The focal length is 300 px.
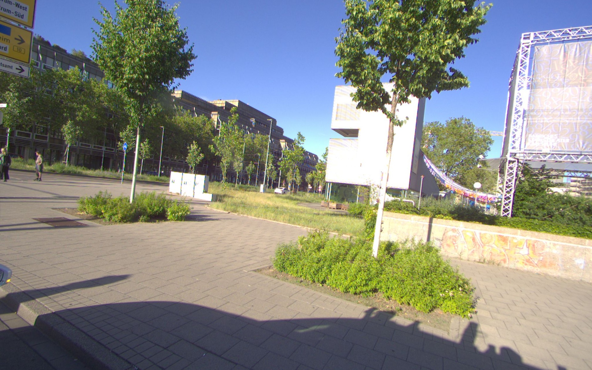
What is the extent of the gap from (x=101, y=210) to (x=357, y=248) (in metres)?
6.35

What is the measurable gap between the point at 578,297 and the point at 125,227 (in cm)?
921

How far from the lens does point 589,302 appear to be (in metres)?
5.31

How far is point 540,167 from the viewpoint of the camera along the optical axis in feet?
54.5

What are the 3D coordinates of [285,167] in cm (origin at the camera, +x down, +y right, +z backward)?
(-307, -151, -3801)

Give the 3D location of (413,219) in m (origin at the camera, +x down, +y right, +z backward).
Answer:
(0.71, 3.26, -8.54)

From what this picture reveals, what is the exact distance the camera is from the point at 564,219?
12267 millimetres

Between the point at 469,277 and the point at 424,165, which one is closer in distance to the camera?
the point at 469,277

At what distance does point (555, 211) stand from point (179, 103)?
49.1 feet

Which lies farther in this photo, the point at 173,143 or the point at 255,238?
the point at 173,143

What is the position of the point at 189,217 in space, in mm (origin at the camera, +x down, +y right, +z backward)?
(743, -3423, -9612)

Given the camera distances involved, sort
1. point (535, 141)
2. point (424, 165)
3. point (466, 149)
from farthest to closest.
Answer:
point (466, 149)
point (424, 165)
point (535, 141)

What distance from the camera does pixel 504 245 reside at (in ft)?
24.6

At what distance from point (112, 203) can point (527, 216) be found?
16.4 meters

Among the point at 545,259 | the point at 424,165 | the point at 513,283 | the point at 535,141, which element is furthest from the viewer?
the point at 424,165

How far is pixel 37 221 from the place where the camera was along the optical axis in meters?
6.74

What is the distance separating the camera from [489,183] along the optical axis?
6719cm

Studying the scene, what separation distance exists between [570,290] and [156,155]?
7209cm

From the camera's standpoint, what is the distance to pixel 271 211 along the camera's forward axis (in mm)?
12011

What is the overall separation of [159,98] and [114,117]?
70.4 m

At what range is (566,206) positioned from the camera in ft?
40.7

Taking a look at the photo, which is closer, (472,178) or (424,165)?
(424,165)

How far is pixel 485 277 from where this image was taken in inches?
244
